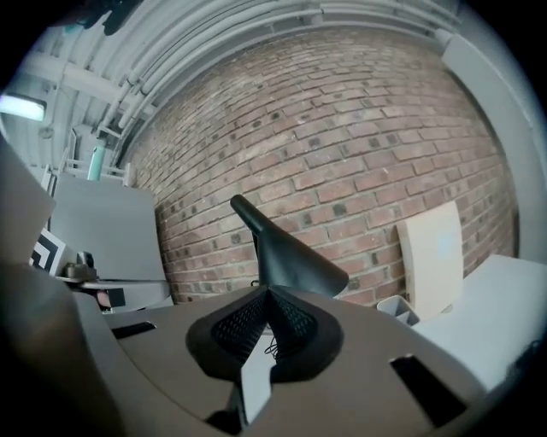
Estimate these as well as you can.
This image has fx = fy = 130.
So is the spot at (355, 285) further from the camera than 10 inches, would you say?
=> yes
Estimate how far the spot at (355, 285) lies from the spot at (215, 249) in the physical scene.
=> roughly 19.9 inches
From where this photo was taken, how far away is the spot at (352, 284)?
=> roughly 13.3 inches
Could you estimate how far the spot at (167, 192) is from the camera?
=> roughly 22.9 inches
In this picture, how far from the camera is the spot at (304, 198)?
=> roughly 15.4 inches
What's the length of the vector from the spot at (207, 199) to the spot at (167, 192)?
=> roughly 12.4 inches
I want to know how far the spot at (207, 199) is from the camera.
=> roughly 19.5 inches
